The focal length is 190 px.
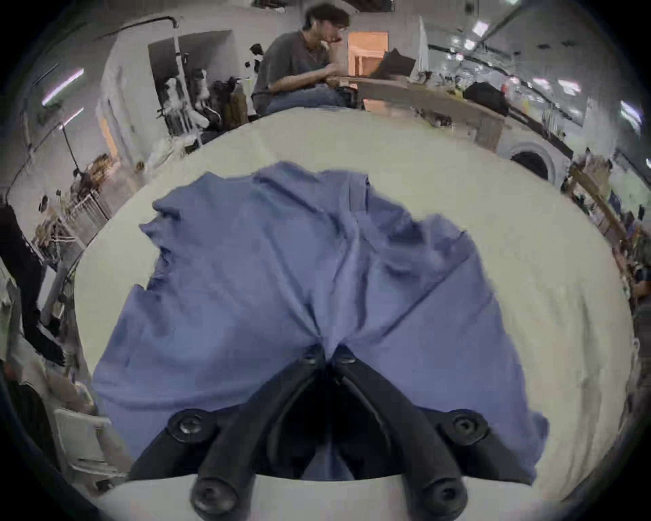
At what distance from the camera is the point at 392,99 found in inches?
29.76

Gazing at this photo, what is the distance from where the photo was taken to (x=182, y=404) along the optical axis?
11.1 cm

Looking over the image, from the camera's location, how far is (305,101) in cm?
88.9
